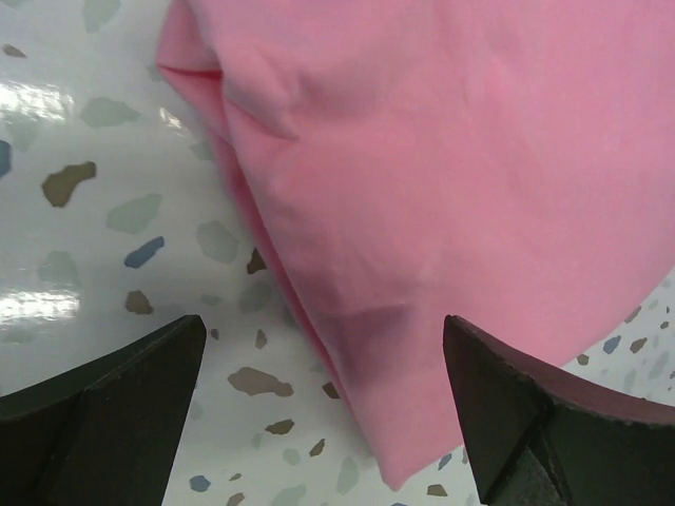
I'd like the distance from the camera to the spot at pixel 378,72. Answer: ~14.4 centimeters.
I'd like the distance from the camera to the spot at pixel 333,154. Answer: ~14.6 centimeters.
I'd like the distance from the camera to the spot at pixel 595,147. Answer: ~20.9 centimeters.
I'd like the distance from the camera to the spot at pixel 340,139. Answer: ~14.6 centimeters.
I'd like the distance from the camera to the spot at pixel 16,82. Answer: ~12.7 centimeters.
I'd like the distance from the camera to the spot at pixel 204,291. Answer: ~16.4 centimeters.
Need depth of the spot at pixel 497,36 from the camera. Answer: ~17.1 centimeters.
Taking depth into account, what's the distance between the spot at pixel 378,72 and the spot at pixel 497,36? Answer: ~6.5 centimeters.
